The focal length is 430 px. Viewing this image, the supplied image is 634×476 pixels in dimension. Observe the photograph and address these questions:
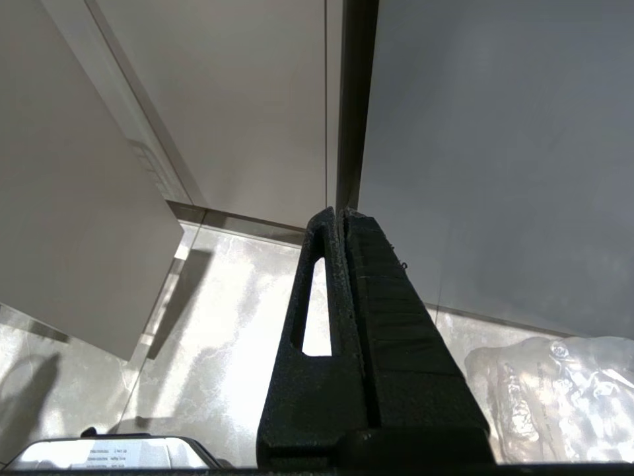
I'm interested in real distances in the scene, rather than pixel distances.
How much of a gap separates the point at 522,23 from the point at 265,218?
2.126 feet

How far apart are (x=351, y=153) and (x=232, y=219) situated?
1.427 ft

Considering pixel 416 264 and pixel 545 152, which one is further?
pixel 416 264

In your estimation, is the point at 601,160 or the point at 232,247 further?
the point at 232,247

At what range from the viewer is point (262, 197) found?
31.95 inches

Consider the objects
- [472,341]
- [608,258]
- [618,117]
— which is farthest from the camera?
[472,341]

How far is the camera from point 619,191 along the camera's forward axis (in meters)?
0.461

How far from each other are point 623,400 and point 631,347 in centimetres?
9.5

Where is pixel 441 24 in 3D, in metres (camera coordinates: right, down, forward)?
(0.103, -0.177, 0.353)

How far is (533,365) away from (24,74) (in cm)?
87.5

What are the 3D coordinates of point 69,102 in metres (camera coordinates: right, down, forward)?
(-0.299, -0.164, 0.505)

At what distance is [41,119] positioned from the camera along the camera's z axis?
46.9 cm

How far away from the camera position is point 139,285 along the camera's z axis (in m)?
0.768

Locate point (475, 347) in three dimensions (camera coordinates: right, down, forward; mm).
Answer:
(324, 223, 871)

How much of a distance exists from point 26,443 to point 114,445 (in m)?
0.362

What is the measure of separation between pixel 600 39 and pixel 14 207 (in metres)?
0.578

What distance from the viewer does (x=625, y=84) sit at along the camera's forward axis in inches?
13.73

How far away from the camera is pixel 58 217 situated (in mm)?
528

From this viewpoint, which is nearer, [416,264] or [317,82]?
[317,82]

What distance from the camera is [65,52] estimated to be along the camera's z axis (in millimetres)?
479

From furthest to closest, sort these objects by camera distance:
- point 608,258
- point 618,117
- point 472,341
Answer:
point 472,341 → point 608,258 → point 618,117

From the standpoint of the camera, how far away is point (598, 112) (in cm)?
38.0

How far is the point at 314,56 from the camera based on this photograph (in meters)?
0.449
